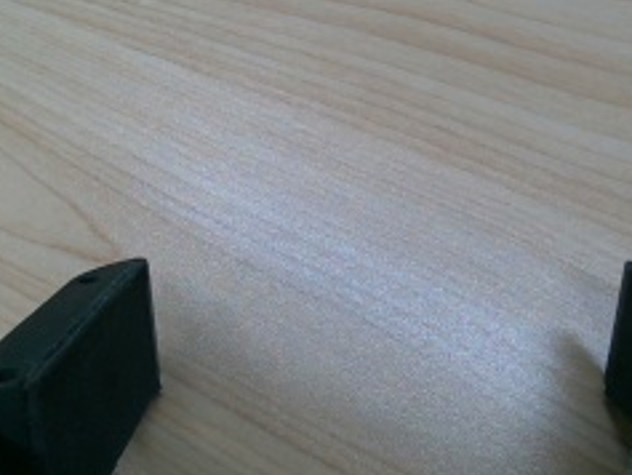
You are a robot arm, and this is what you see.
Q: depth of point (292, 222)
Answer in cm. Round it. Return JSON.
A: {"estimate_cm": 12}
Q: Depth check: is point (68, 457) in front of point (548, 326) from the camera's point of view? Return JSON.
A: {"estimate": true}
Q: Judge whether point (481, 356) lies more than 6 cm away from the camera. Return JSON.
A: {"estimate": true}
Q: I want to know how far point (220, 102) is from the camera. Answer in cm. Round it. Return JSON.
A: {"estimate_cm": 13}
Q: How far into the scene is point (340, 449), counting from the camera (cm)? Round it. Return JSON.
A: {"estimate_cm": 10}
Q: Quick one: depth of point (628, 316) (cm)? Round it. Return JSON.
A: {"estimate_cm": 8}
